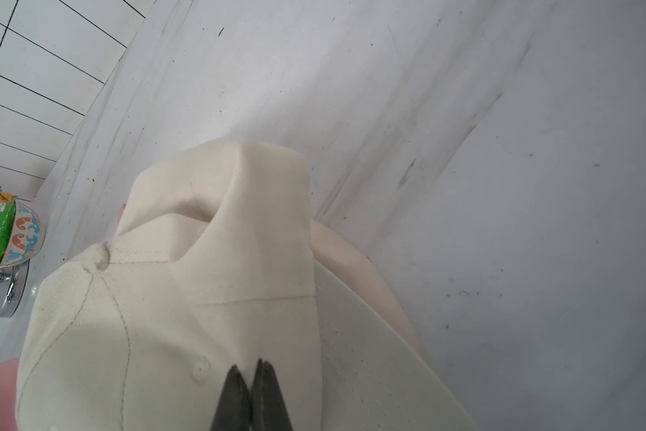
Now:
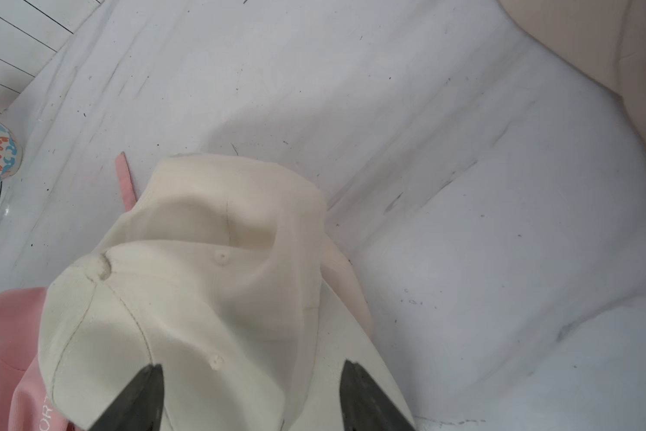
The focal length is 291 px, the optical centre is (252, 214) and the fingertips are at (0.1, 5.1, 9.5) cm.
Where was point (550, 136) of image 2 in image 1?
[592, 31]
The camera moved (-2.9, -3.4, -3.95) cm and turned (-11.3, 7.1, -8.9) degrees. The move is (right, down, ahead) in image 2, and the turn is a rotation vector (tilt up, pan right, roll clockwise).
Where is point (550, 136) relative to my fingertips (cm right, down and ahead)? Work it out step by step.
In image 1: (592, 31)
Lens distortion: small
Corrected for the turn = (592, 31) rotated by (11.3, -7.1, 8.9) degrees = (579, 29)
Disparity in y = 29 - 136 = -107 px
Pixels from centre = 29 - 214 = -185 px
Depth = (focal length · move down - pixels from centre · move ahead) / disparity = (291 · (-3.4) - (-185) · (-3.95)) / (-107) = (-989.4 - 730.75) / (-107) = -1720.15 / (-107) = 16.1 cm
Right of the camera ≈ 16.5 cm
Down from the camera ≈ -4.0 cm
From the fingertips = (right, down, depth) - fingertips = (16.5, -4.0, 16.1) - (0.1, 5.1, 9.5) = (16.4, -9.1, 6.6) cm
Is that point where the fingertips would close? no
